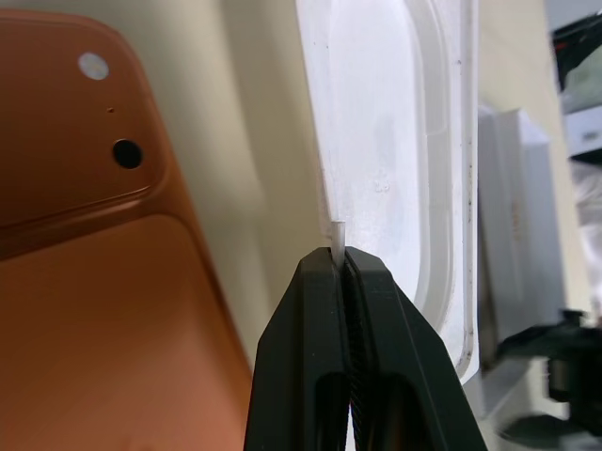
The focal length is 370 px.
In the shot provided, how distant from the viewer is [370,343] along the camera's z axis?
0.064 meters

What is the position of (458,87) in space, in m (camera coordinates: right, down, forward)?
(0.066, -0.060, 0.156)

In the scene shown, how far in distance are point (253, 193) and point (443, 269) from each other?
0.089 meters

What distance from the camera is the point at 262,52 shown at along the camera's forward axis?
14.4cm

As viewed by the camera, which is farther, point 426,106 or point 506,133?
point 506,133

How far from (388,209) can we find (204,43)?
0.302ft

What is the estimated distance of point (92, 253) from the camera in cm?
9.4

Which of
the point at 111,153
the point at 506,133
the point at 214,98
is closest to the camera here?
the point at 111,153

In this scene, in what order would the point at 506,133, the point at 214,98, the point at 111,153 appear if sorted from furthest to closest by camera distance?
the point at 506,133
the point at 214,98
the point at 111,153

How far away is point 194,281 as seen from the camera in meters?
0.112

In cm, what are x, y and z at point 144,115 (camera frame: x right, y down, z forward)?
(-4.5, -3.2, 10.5)

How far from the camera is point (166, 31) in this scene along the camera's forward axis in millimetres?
118

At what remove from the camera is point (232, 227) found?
12.8cm

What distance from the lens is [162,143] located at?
10.9 cm

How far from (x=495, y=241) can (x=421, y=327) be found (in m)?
0.257

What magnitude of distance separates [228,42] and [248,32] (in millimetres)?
12

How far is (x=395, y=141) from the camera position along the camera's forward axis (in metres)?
0.151

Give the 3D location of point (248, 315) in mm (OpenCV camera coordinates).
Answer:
(-18, 30, 127)

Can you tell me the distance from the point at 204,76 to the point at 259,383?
10.5 centimetres

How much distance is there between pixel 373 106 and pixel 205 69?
63 mm

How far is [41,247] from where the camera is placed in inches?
3.41

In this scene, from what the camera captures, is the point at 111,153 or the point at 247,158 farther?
the point at 247,158

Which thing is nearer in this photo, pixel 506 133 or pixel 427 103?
pixel 427 103
